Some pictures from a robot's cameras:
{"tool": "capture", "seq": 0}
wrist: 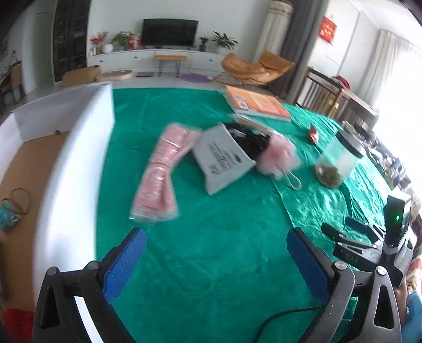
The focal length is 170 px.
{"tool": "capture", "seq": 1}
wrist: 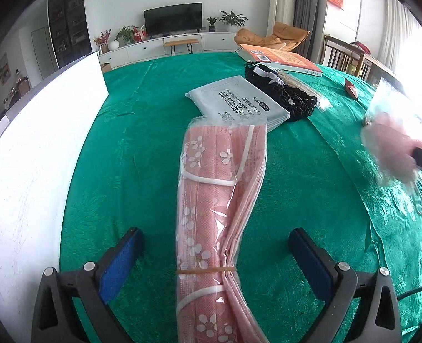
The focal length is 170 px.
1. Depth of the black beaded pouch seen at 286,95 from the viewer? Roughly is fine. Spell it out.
eighteen centimetres
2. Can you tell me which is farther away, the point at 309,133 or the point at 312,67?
the point at 312,67
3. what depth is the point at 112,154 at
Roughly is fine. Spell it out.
sixteen centimetres
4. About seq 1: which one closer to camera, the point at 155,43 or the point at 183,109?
the point at 183,109
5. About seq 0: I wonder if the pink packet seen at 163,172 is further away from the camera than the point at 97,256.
yes
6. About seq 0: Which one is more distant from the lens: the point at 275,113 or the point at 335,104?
the point at 335,104
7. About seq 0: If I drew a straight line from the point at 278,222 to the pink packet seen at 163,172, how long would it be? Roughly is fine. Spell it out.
eighteen centimetres
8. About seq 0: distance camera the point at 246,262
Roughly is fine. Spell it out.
nineteen centimetres
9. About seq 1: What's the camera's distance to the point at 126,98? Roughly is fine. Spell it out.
twenty-five centimetres
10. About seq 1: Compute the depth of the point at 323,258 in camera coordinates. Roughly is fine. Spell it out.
seven centimetres
